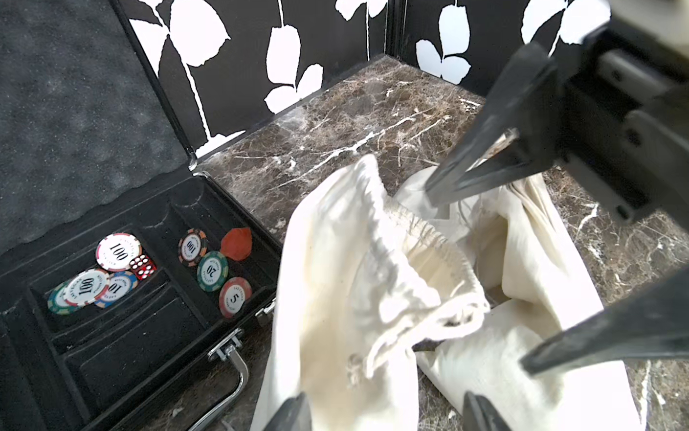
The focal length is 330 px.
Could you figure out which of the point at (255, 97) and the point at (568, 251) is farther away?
the point at (255, 97)
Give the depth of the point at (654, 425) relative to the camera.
262 millimeters
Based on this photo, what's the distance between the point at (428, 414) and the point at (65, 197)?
414 millimeters
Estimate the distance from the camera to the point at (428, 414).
284 millimeters
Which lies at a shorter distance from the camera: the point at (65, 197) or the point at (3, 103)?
the point at (3, 103)
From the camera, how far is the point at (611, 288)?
350 millimeters
